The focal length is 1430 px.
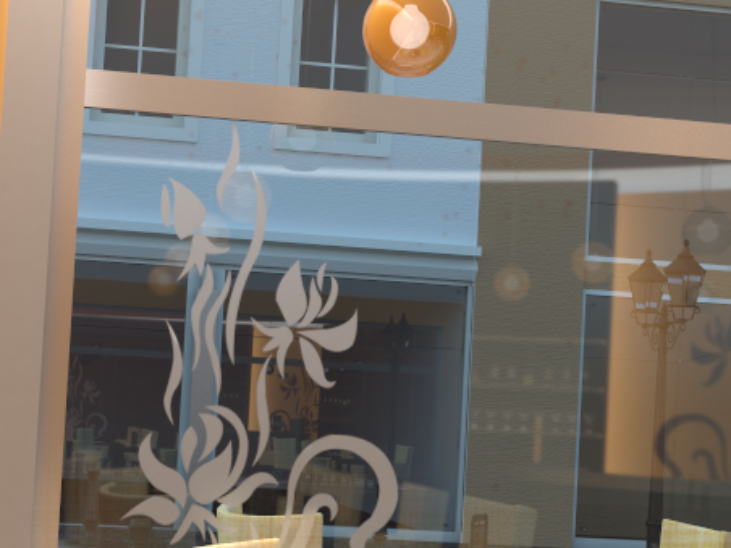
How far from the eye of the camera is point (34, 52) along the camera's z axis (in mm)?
5241

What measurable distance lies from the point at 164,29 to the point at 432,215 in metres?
1.25

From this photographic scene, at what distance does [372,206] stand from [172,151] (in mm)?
797

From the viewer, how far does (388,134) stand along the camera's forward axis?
5607mm

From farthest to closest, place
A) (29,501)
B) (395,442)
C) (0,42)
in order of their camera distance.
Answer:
(395,442) → (29,501) → (0,42)

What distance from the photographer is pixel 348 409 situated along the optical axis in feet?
17.9

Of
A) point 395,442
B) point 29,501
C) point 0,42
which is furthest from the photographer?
point 395,442

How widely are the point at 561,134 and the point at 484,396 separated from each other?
3.52ft

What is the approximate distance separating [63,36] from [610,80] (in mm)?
2143

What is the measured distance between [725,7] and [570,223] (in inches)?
43.1

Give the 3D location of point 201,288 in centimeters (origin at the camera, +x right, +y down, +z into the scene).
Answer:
(-62, 5, 539)

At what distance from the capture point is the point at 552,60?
5783mm

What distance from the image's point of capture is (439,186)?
5631 mm

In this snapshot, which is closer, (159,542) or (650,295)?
(159,542)

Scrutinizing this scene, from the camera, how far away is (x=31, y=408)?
201 inches

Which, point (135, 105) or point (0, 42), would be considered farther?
point (135, 105)

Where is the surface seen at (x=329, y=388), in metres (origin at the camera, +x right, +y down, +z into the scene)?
(-0.14, 0.44, 5.46)

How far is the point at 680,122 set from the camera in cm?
587

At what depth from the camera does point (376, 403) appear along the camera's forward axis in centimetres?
550

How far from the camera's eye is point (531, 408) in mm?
5635

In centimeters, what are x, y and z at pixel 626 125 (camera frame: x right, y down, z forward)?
(102, -58, 582)

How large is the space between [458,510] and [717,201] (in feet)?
5.30

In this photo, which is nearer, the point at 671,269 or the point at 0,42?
the point at 0,42
